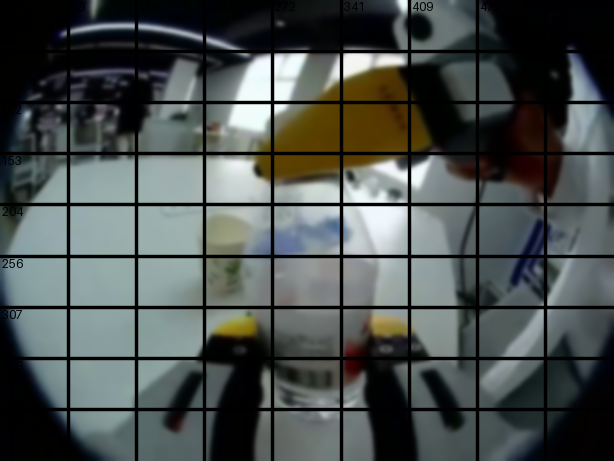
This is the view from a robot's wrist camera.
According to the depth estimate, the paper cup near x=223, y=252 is 198 mm from the camera.
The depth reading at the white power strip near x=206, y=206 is 431 mm.
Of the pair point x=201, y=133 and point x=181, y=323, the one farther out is point x=201, y=133.
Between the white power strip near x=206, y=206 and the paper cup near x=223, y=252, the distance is 292 mm.
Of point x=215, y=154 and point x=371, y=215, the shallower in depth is point x=371, y=215.
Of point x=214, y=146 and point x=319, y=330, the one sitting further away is point x=214, y=146.
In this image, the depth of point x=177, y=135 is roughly 1152 mm.
